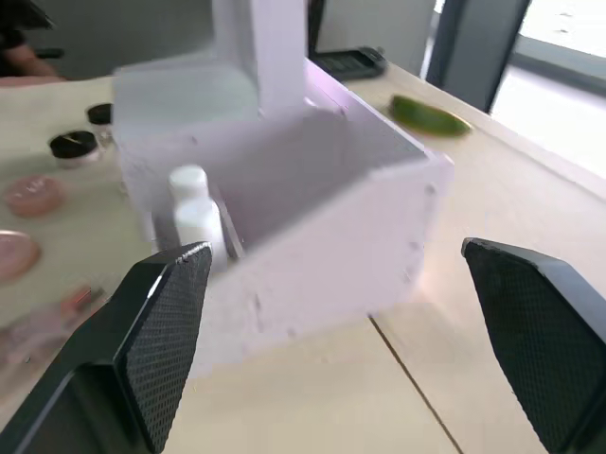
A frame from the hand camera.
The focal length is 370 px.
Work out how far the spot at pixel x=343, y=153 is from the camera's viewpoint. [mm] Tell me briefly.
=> The spot at pixel x=343, y=153 has a depth from the camera of 307 mm.
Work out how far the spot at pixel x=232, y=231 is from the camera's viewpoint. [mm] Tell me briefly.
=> The spot at pixel x=232, y=231 has a depth from the camera of 263 mm.
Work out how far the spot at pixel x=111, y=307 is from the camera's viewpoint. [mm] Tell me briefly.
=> The spot at pixel x=111, y=307 has a depth from the camera of 66 mm.
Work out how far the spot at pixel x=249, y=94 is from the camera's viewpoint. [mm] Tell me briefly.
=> The spot at pixel x=249, y=94 has a depth from the camera of 311 mm.
